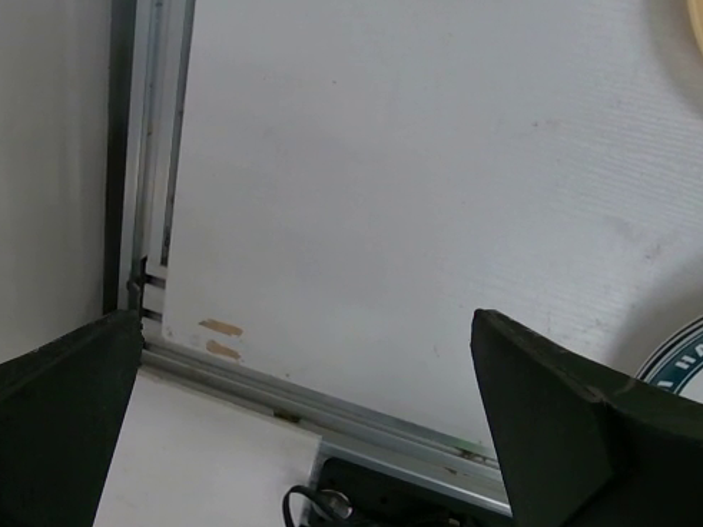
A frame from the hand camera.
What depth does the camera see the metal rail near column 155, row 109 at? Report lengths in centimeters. It's 36.2 cm away.
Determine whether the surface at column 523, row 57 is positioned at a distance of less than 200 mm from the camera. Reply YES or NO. NO.
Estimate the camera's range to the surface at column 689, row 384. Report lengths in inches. The camera is 12.3 in from the surface at column 689, row 384.
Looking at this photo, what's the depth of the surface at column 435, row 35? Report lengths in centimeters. Approximately 29.2 cm.
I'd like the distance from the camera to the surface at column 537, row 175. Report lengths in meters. Close to 0.308 m.
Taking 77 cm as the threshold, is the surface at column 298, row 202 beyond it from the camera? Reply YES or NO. NO.
